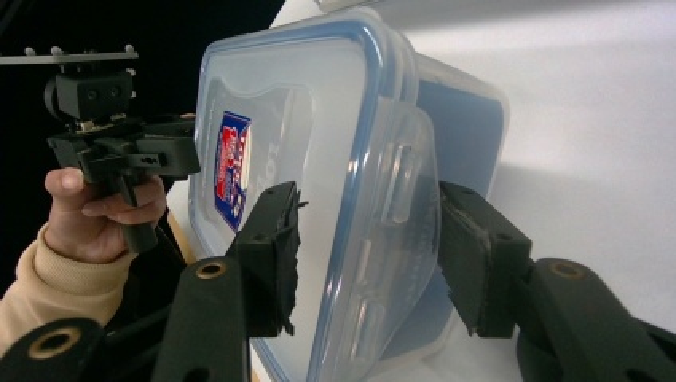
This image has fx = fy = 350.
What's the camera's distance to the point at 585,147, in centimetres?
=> roughly 14 cm
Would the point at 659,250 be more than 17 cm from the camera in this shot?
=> no
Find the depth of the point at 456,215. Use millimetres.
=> roughly 84 mm
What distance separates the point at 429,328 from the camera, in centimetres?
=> roughly 13 cm
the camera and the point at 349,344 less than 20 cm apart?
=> yes
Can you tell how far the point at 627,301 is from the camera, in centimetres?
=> roughly 11 cm
